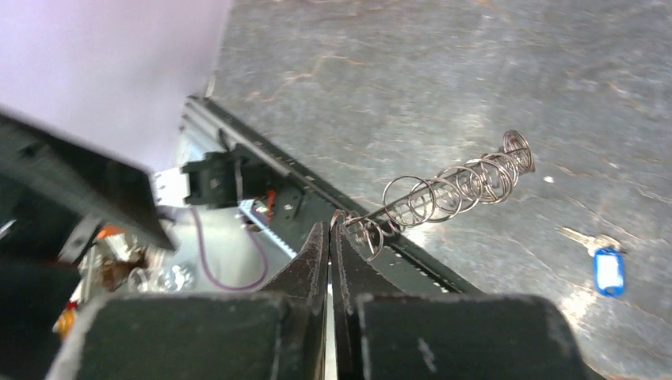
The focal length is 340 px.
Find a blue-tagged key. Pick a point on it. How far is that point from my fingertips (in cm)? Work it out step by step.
Where the fingertips would meet: pixel (329, 231), depth: about 14.9 cm
Blue-tagged key: pixel (608, 259), depth: about 33.1 cm
Forward = object depth - fingertip depth = 33.1 - 14.9 = 18.2 cm
Right of the fingertips: about 27.0 cm
Down from the fingertips: about 5.0 cm
Total distance = sqrt(forward^2 + right^2 + down^2) = sqrt(18.2^2 + 27.0^2 + 5.0^2) = 32.9 cm
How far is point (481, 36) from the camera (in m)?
0.393
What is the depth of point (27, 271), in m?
0.199
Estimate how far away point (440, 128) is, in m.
0.429
